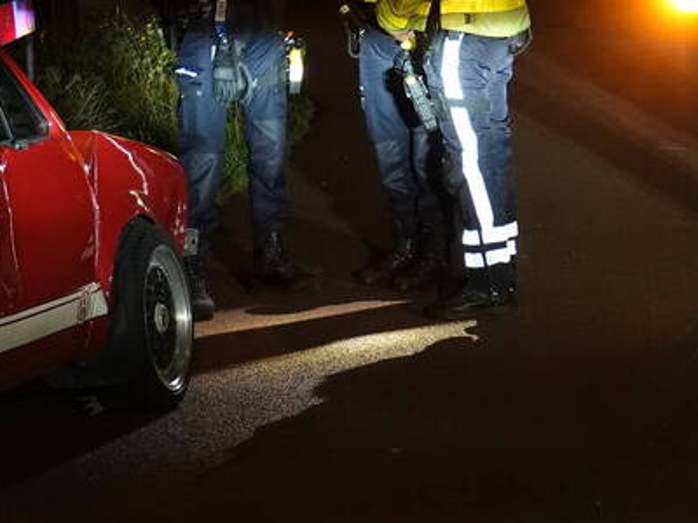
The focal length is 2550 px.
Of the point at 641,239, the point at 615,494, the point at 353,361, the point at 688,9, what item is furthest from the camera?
the point at 641,239

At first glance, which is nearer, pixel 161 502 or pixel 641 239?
pixel 161 502

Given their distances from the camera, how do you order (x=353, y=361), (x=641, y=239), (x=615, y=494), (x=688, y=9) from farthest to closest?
(x=641, y=239) → (x=353, y=361) → (x=615, y=494) → (x=688, y=9)

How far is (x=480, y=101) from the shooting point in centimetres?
1052

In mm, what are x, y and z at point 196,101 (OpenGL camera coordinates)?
(-669, 700, -11203)

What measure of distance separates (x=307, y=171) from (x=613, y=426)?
681 cm

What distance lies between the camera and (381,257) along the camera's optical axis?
1218 centimetres

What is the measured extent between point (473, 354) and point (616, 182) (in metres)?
4.58

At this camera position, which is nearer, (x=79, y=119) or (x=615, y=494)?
(x=615, y=494)

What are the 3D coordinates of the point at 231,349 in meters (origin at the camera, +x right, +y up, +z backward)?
(-0.47, -0.35, -10.24)

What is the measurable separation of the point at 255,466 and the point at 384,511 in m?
0.81

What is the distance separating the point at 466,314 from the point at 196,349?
1.18 metres

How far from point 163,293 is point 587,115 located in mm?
8399

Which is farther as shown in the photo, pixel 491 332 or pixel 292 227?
pixel 292 227

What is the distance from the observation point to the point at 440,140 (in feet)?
37.1

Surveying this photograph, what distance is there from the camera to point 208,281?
1185cm

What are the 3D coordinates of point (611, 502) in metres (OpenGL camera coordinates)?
(0.77, -0.71, -7.50)

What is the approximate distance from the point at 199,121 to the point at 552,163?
4267 millimetres

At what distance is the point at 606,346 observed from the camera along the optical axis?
9.92 metres

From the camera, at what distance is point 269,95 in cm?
1132

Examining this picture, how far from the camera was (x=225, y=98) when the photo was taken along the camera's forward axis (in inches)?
444

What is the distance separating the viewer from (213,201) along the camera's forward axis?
11.5 m

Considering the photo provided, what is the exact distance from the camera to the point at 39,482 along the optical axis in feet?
26.8
